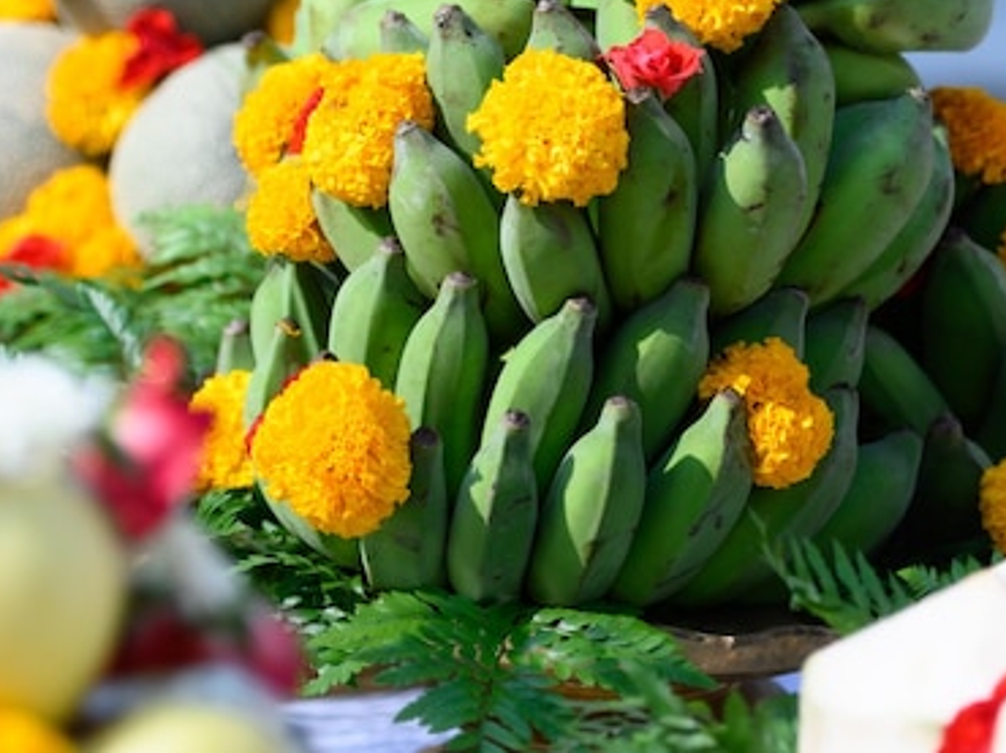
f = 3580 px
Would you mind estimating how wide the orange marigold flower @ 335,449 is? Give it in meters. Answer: 0.07
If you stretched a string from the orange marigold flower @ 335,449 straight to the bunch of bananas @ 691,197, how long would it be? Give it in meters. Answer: 0.18
